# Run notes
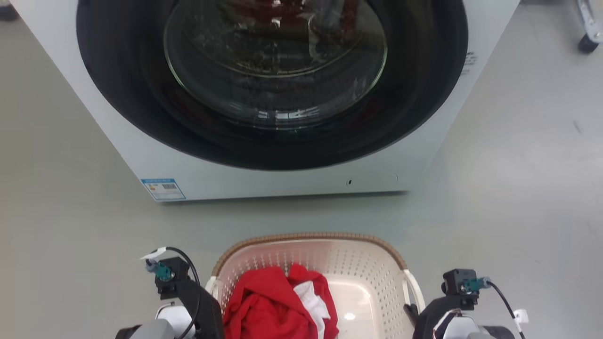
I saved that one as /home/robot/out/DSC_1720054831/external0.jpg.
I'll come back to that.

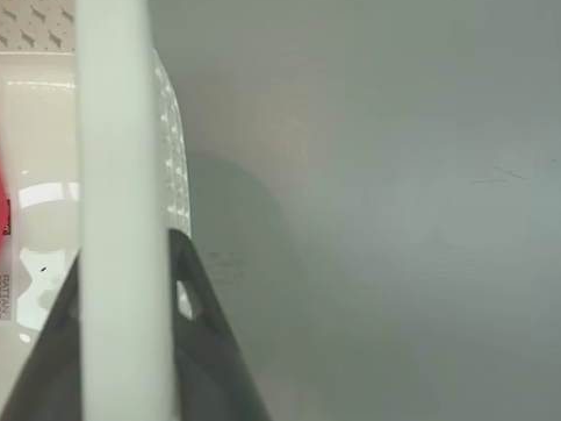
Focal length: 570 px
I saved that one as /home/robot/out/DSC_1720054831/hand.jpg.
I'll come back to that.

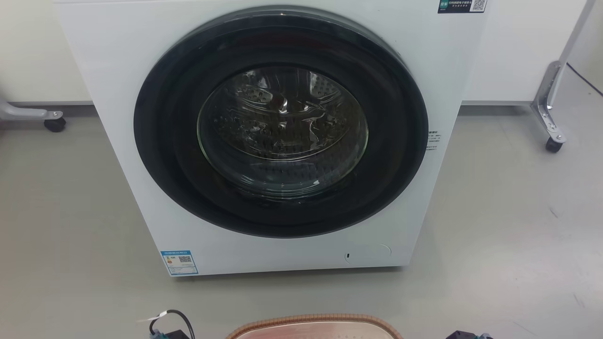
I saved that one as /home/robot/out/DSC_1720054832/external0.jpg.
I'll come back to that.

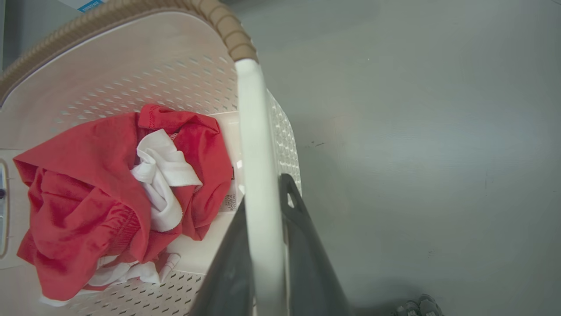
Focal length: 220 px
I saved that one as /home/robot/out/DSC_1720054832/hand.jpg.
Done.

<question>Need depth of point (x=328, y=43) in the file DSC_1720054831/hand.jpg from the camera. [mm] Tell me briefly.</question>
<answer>Roughly 228 millimetres.</answer>
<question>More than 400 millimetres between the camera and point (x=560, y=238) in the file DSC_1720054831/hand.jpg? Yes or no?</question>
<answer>No</answer>
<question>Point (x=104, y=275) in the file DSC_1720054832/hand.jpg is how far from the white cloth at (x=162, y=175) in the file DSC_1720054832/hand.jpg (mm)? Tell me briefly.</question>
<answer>Close to 114 millimetres.</answer>
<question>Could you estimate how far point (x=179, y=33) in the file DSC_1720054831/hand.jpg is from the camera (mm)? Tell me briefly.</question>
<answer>Depth: 237 millimetres.</answer>
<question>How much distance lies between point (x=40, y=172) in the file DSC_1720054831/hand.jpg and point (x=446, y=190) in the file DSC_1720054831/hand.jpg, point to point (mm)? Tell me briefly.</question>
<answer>About 152 millimetres, straight-line.</answer>
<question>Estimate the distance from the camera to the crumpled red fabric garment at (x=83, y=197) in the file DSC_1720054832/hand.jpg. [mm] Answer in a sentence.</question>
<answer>It's 168 millimetres away.</answer>
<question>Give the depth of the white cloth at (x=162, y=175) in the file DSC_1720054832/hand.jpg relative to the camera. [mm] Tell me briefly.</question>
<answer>186 millimetres from the camera.</answer>
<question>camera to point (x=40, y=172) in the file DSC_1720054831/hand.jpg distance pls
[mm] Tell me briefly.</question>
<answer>About 216 millimetres.</answer>
